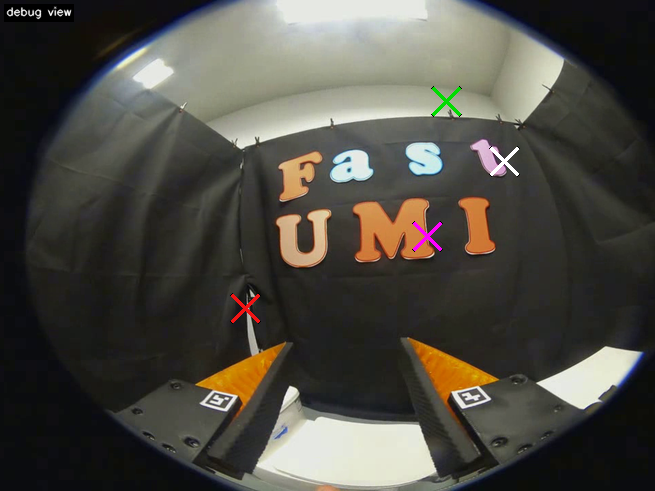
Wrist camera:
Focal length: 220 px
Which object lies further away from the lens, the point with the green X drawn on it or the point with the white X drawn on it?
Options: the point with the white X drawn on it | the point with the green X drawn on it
the point with the green X drawn on it
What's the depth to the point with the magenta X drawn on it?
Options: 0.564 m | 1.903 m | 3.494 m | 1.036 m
1.036 m
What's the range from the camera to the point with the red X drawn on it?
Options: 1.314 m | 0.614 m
1.314 m
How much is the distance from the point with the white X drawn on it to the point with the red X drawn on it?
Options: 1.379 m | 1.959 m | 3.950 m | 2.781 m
1.959 m
